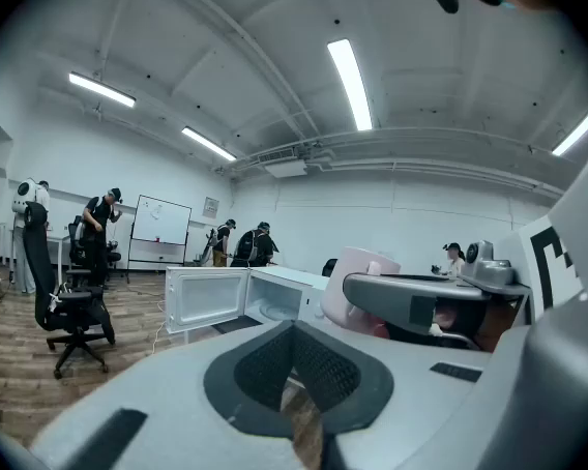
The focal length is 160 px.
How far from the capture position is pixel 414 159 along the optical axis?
6.502ft

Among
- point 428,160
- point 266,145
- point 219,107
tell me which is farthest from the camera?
point 266,145

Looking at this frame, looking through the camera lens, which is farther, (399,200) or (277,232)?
(277,232)

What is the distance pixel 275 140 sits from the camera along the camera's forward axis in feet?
10.72

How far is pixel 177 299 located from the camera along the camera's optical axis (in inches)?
17.36

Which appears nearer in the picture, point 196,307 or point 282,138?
point 196,307

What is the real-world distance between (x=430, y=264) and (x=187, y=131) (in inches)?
185.53

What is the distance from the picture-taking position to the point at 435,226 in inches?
86.31

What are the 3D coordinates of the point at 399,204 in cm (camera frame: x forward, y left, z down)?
(257.5, -193.9, -58.6)

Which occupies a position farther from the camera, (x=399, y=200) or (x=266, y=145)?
(x=266, y=145)

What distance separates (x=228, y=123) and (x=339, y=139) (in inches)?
89.29

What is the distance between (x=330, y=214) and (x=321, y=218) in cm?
21.7

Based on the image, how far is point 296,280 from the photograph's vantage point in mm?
626

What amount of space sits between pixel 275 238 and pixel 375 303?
3703mm

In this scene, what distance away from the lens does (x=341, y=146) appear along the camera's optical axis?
8.838ft

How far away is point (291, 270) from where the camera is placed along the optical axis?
853 mm

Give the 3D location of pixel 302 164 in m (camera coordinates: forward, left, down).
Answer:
(3.044, -0.180, -1.445)

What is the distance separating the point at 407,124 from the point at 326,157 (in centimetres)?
164.7

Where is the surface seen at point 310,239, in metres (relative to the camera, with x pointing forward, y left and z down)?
(3.345, -0.346, 0.099)

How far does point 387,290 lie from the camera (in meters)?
0.10

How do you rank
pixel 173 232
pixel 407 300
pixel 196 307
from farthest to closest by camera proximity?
1. pixel 173 232
2. pixel 196 307
3. pixel 407 300

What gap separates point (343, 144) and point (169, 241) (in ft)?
13.56

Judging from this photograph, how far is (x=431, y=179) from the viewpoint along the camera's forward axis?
2.32 metres
